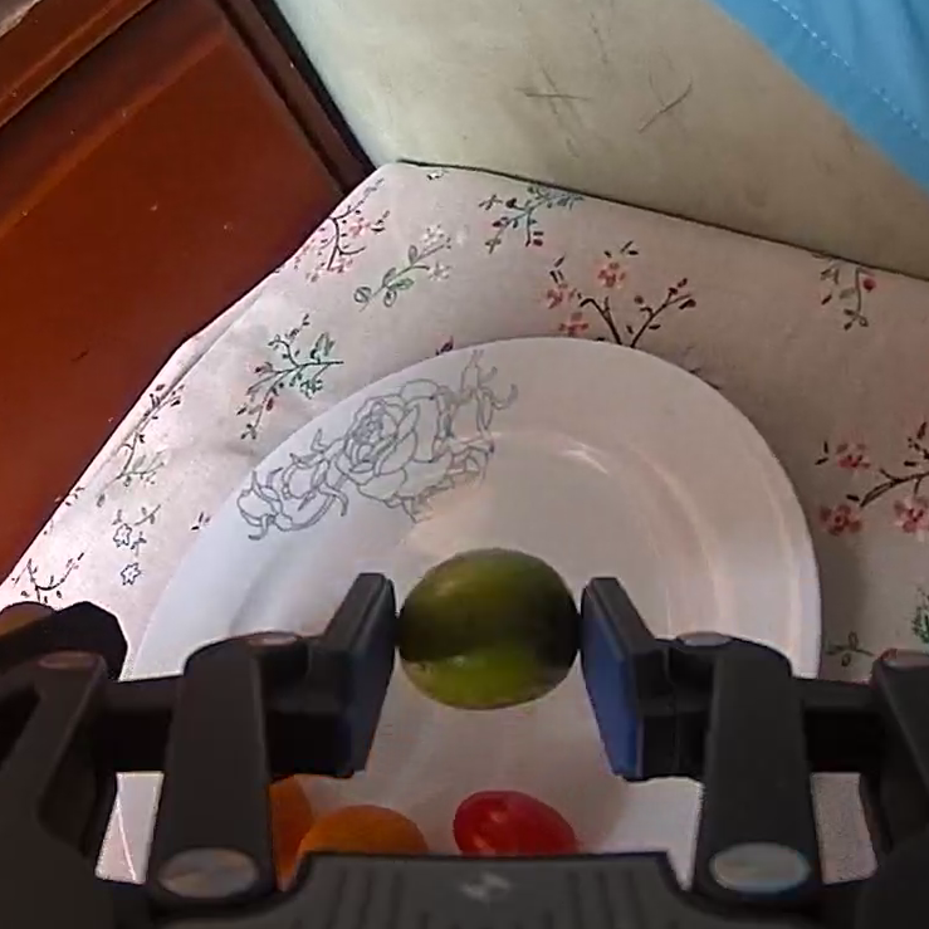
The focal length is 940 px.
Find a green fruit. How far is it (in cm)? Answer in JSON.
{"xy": [490, 630], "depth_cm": 13.2}
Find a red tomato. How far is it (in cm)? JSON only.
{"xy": [512, 825], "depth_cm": 17.8}
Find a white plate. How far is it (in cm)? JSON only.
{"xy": [622, 464], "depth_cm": 24.5}
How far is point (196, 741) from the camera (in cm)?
7.4
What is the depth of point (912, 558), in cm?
19.4
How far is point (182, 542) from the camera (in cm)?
32.3
